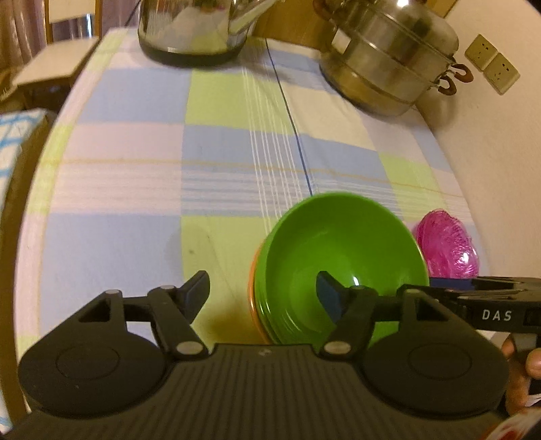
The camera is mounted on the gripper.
What is the direct line distance between the green bowl at [341, 257] and the spot at pixel [200, 93] in millimetres? Roughly is fine. Digits only.
336
Tell me how much more distant the green bowl at [341, 257] is than the spot at pixel [112, 390]. Use millimetres. Roughly is fine. Digits only.
185
For my depth test, please say which of the spot at pixel [461, 145] and the spot at pixel [142, 315] is the farther object.
spot at pixel [461, 145]
Let me know the depth of the spot at pixel [145, 309]. Use millimetres. Roughly is fine. Digits only.
86
Give me the range from the camera to the spot at pixel [417, 72]. Use millimetres. Roughly is fine. Digits only.
361
